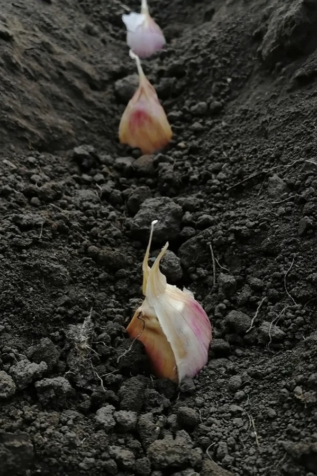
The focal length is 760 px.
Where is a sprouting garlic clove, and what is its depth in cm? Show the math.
Pixel: (170, 325)
Edges: (152, 223), (186, 376)
Apparent size = sqrt((186 - 152)^2 + (376 - 223)^2) = 157 px
Real size: about 4.5 cm
Depth = focal length * real size / apparent size = 760 * 4.5 / 157 = 21.8 cm
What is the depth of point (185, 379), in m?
0.217
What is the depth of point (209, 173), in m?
0.271
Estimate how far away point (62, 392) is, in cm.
20.7
